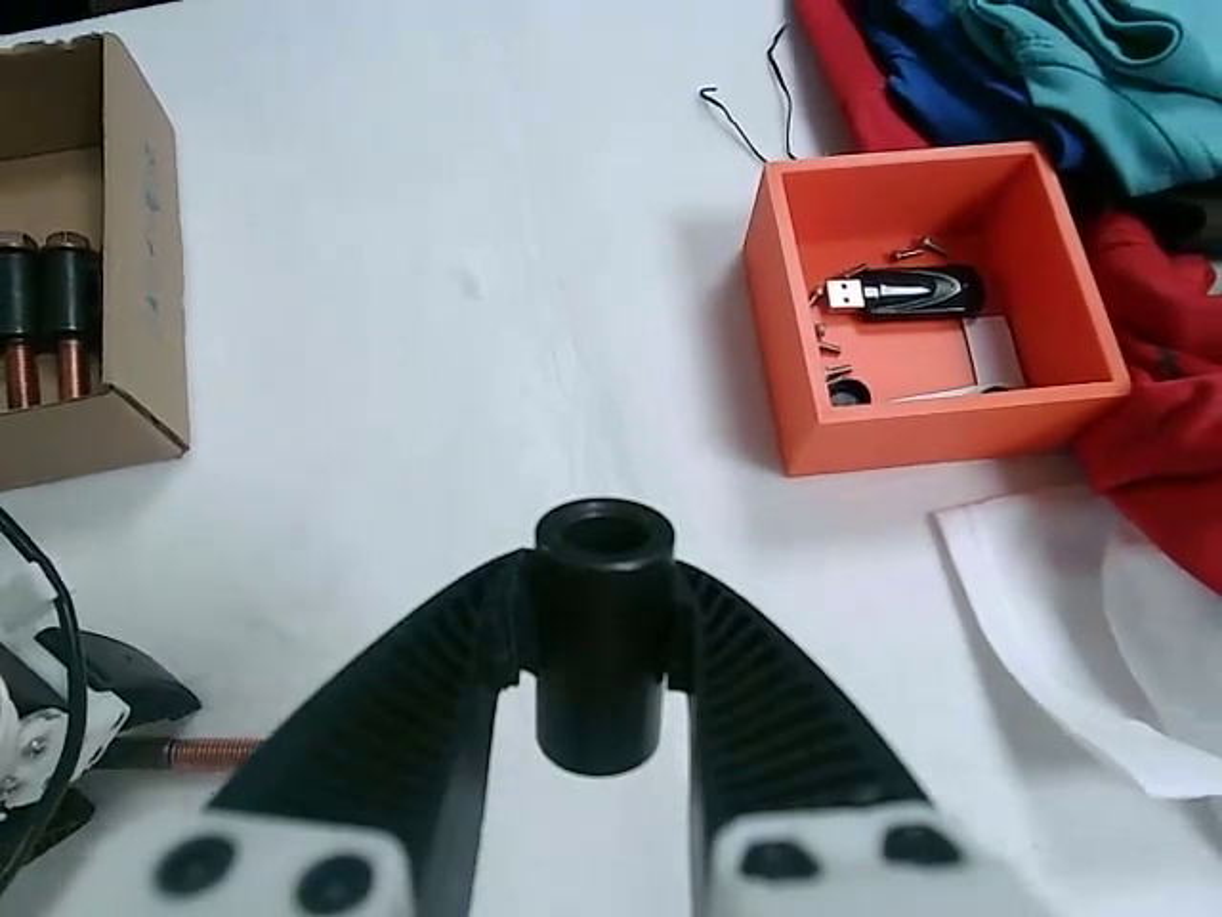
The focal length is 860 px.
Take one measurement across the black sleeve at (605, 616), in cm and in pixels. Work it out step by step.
Actual span ≈ 4.3 cm
Opposite edges: (599, 774), (610, 500)
Span in the image = √((610 − 599)² + (774 − 500)²) = 274 px
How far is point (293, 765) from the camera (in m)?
0.09
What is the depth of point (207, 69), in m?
0.37
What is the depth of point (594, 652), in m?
0.12
